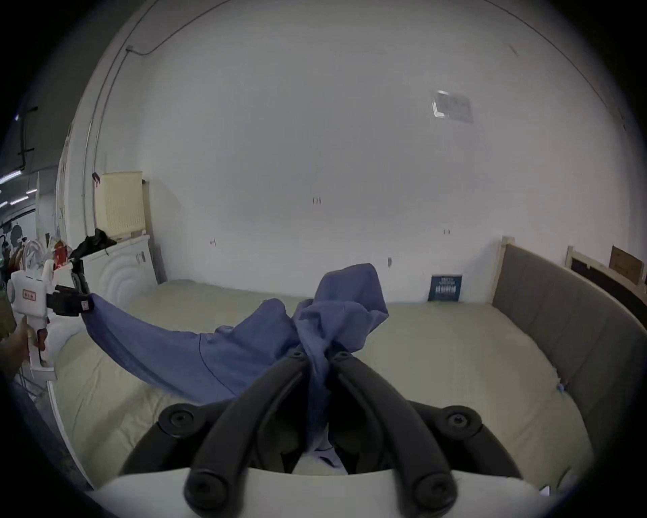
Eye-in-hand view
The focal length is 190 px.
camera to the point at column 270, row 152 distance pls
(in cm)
About 81.5 centimeters.
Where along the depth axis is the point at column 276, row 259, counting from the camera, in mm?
About 961 millimeters.
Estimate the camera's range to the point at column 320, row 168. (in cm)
About 80.0 centimeters.
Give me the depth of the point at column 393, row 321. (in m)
About 0.693 meters.
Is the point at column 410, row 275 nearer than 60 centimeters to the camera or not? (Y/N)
N.
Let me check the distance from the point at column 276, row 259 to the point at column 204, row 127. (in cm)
About 93.3 centimeters.
